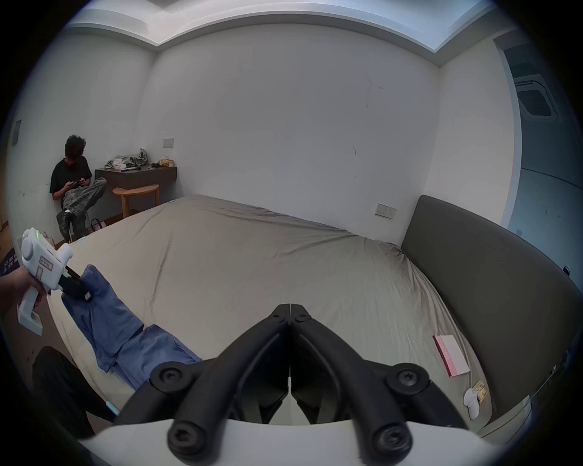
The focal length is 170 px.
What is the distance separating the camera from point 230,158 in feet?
4.382

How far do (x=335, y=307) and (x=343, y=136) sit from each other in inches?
46.39

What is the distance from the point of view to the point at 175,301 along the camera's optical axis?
43.7cm

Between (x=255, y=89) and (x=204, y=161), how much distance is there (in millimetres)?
780

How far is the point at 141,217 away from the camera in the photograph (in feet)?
2.750

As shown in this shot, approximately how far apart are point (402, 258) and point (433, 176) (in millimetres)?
724

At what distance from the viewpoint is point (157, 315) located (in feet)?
1.198

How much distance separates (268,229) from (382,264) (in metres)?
0.759

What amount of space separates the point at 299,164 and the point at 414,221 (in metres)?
1.046

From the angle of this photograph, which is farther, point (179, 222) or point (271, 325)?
point (179, 222)

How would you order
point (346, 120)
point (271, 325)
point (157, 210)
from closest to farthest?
point (271, 325) → point (157, 210) → point (346, 120)

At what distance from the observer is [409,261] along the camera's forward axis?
1.084 meters

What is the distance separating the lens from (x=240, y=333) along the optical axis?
0.412m

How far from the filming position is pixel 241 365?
53 mm

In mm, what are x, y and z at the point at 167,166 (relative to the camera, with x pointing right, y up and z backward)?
(-1228, 664, -1339)

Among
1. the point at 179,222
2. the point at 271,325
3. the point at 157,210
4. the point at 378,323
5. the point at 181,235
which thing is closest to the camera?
the point at 271,325

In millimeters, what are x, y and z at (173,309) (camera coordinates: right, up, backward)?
(-356, -230, -408)

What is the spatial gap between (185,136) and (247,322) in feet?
5.690

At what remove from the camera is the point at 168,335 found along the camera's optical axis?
1.063 feet

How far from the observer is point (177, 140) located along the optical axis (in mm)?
1328

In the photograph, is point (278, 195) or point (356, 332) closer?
point (356, 332)

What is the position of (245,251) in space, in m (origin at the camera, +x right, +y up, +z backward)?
(-0.221, -0.085, -0.810)

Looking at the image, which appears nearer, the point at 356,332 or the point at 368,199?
the point at 356,332
